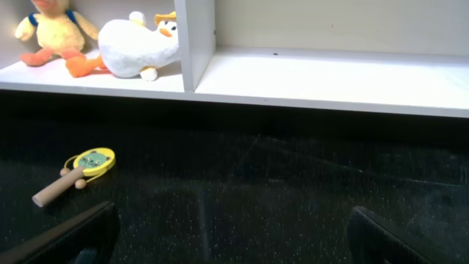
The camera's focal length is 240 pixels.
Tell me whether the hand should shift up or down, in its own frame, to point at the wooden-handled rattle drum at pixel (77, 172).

down

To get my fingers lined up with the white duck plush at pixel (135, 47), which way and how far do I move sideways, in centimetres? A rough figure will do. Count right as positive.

-13

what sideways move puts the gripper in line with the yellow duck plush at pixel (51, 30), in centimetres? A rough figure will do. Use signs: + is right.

-29

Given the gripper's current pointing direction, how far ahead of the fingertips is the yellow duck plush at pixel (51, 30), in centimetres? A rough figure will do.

33

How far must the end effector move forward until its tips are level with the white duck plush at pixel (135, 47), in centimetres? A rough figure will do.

25

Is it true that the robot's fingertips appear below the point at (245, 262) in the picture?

no

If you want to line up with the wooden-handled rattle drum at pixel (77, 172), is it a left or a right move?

left

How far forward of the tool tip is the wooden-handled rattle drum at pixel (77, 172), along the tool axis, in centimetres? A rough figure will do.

16

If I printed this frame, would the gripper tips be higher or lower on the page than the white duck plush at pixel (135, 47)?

lower

